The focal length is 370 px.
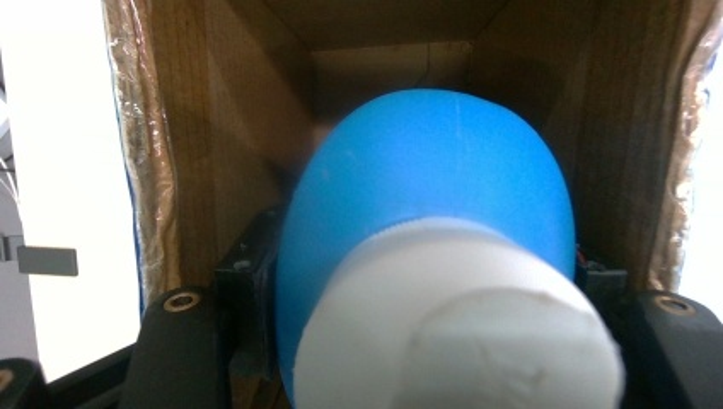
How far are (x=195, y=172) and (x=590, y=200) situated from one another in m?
0.086

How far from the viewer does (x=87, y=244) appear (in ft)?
0.880

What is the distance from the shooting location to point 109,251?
0.879 feet

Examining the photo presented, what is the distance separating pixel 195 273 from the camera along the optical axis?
75 mm

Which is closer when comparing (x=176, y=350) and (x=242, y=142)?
(x=176, y=350)

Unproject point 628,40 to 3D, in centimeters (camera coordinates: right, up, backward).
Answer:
(5.3, 3.3, -7.3)

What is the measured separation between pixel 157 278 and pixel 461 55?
0.667ft

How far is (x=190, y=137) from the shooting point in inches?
3.17

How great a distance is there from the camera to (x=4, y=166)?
0.264m

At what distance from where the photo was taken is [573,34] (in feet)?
0.314

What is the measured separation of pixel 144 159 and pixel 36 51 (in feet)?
0.891

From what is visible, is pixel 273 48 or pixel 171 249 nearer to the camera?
pixel 171 249

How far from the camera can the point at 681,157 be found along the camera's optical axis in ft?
0.202

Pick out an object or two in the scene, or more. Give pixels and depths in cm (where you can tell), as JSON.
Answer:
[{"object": "blue bottle", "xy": [427, 171]}, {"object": "open cardboard box", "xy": [384, 34], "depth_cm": 19.0}, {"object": "white cap", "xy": [461, 333]}]

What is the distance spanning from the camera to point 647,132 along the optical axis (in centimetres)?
6.8

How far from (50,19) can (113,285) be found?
7.32 inches

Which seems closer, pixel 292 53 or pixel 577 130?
pixel 577 130

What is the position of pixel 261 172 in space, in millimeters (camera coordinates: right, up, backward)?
(-33, 11, -122)
